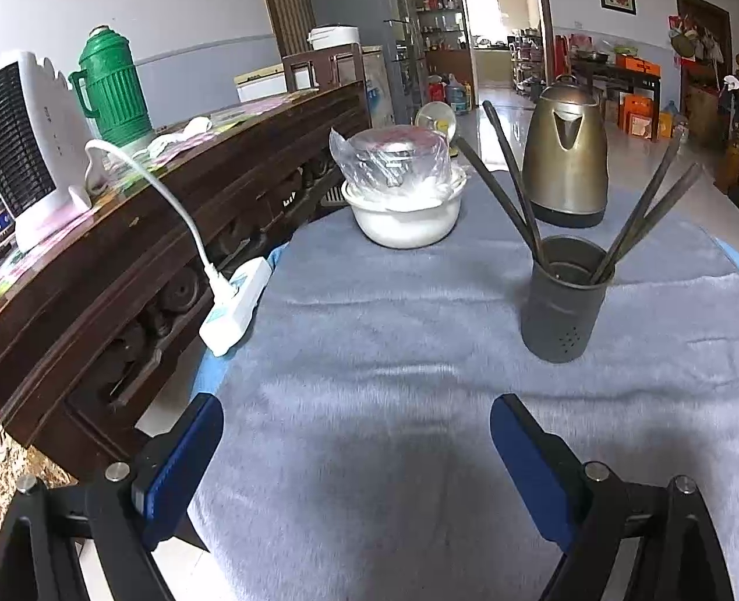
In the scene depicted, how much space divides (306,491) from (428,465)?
104mm

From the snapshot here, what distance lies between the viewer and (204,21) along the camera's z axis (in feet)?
4.387

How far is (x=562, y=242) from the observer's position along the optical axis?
0.313 m

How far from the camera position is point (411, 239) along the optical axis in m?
0.495

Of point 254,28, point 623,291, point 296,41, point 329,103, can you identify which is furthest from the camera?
point 296,41

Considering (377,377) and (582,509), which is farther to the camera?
(377,377)

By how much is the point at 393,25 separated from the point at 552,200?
2707 millimetres

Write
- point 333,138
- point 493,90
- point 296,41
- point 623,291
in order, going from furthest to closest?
point 493,90 → point 296,41 → point 333,138 → point 623,291

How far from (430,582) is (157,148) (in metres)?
0.690

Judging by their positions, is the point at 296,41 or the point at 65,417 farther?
the point at 296,41

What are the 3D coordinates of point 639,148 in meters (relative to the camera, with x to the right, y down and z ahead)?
(2.651, -1.459, 2.512)

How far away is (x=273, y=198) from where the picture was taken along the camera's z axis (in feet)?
1.904

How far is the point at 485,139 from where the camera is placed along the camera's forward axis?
2.840 meters

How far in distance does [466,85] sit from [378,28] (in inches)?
80.56

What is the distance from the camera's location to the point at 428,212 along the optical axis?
457mm

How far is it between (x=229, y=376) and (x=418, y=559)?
273 millimetres

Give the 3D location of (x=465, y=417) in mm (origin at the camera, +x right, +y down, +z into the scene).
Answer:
(85, 103, 298)

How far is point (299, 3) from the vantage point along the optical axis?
80.75 inches

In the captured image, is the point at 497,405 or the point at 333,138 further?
the point at 333,138

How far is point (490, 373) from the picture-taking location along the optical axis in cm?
33.0

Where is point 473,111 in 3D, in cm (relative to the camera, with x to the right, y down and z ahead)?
(126.6, -225.2, 372.7)

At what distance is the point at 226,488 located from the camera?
0.271 m

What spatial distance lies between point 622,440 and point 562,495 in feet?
0.868
